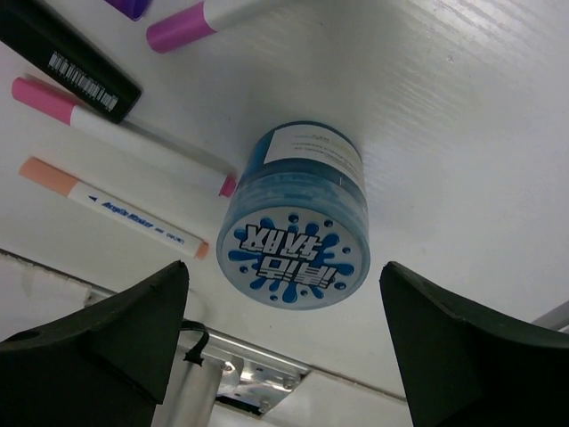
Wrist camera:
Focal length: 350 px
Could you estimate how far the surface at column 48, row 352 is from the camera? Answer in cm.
roughly 6.2 centimetres
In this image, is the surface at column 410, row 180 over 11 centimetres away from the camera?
yes
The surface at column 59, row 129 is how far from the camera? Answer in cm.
roughly 19.9 centimetres
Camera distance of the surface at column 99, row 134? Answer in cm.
roughly 18.7 centimetres
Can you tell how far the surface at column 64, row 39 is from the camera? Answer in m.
roughly 0.159 metres
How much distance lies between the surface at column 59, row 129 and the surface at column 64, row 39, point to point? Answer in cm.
roughly 5.8 centimetres
